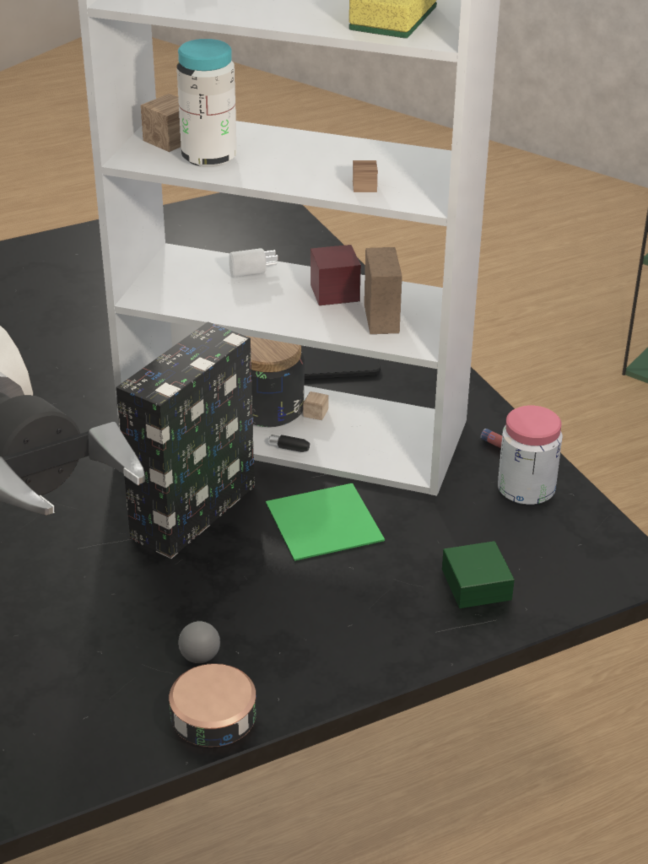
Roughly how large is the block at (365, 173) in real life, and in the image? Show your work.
True size ≈ 3.3 cm
Edge pixels: (365, 160), (365, 191)
Apparent size = 191 − 160 = 31 px
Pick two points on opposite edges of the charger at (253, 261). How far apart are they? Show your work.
True size ≈ 5.9 cm
Edge pixels: (230, 265), (277, 258)
Apparent size = √((277 − 230)² + (265 − 258)²) = 48 px
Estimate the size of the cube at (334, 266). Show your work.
True size ≈ 6.7 cm
Edge pixels: (332, 247), (338, 303)
Apparent size = √((338 − 332)² + (303 − 247)²) = 56 px
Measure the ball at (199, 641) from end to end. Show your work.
True size ≈ 4.1 cm
Edge pixels: (180, 651), (217, 633)
Apparent size = √((217 − 180)² + (651 − 633)²) = 41 px
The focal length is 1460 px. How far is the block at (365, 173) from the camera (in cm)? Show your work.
Distance = focal length × true size ÷ apparent size = 1460 × 3.3 ÷ 31 = 155.4 cm
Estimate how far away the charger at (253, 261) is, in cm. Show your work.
Distance = focal length × true size ÷ apparent size = 1460 × 5.9 ÷ 48 = 179.5 cm
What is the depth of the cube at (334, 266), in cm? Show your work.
Distance = focal length × true size ÷ apparent size = 1460 × 6.7 ÷ 56 = 174.7 cm
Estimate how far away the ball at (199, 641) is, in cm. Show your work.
Distance = focal length × true size ÷ apparent size = 1460 × 4.1 ÷ 41 = 146.0 cm
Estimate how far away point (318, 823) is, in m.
2.42
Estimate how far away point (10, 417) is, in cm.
131.2
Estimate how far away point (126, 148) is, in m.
1.65
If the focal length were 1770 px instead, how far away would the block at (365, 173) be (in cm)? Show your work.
Distance = focal length × true size ÷ apparent size = 1770 × 3.3 ÷ 31 = 188.4 cm
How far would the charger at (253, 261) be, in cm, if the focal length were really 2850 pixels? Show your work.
Distance = focal length × true size ÷ apparent size = 2850 × 5.9 ÷ 48 = 350.3 cm
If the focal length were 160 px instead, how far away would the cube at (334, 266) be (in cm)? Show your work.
Distance = focal length × true size ÷ apparent size = 160 × 6.7 ÷ 56 = 19.1 cm
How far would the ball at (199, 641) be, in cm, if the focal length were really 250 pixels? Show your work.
Distance = focal length × true size ÷ apparent size = 250 × 4.1 ÷ 41 = 25.0 cm
